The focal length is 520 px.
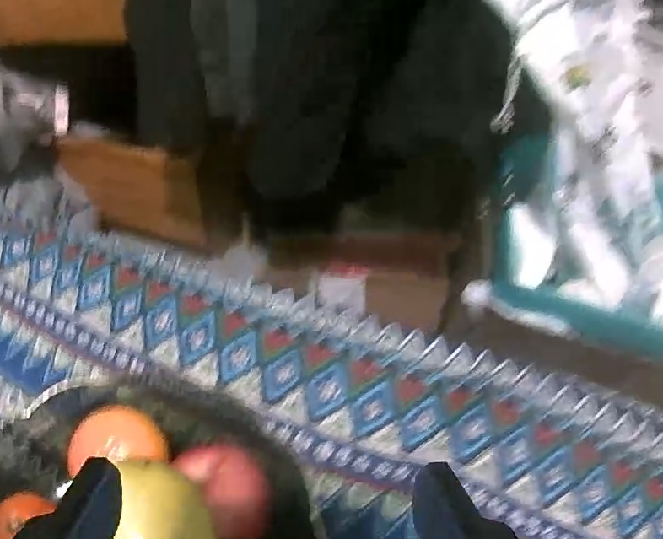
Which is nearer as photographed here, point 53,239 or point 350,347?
point 350,347

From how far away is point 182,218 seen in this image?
895mm

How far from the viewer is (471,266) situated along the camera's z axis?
63.0 centimetres

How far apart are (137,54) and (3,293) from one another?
0.356 metres

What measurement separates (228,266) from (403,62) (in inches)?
20.85

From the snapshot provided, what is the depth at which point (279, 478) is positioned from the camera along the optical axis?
280 millimetres

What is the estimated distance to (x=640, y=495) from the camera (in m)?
0.310

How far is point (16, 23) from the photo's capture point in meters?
0.707

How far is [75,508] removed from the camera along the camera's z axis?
3.20 inches

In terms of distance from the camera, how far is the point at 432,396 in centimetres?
35.7

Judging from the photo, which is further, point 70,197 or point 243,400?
point 70,197

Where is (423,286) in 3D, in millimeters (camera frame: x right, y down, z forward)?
(132, 22, 738)

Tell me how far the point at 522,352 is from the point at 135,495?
438 mm

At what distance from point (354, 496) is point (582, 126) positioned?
1.307 ft

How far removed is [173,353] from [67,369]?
0.092m

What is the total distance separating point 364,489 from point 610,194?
39.2 cm

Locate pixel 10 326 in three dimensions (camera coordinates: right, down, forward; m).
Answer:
(-0.283, 0.044, 0.398)

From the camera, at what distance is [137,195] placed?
0.899 meters

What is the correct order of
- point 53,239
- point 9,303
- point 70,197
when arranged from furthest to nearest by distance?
point 70,197, point 53,239, point 9,303

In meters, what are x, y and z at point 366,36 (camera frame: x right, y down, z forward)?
(0.042, -0.243, 0.505)

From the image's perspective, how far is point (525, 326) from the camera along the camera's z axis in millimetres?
502

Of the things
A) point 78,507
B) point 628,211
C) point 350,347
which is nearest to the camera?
point 78,507

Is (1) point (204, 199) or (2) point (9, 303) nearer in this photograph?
(2) point (9, 303)
